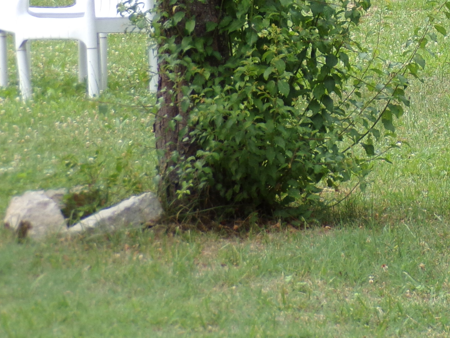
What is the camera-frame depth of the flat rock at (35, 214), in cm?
1135.0
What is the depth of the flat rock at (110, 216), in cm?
1145.0
